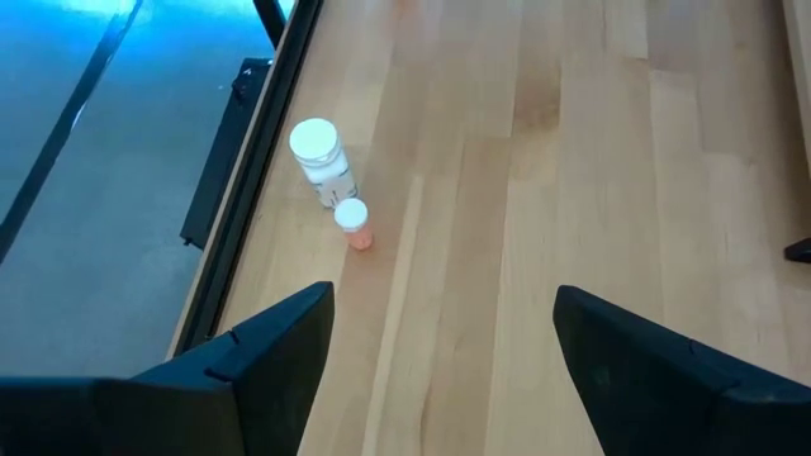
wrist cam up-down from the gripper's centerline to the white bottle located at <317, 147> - up: 0.007 metres
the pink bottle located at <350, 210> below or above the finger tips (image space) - above
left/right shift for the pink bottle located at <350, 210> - left: 0.058 metres
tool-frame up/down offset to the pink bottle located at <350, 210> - down: 0.041 metres
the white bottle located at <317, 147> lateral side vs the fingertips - left
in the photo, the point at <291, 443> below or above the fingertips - below
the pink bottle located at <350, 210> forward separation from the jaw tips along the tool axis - 0.218 metres
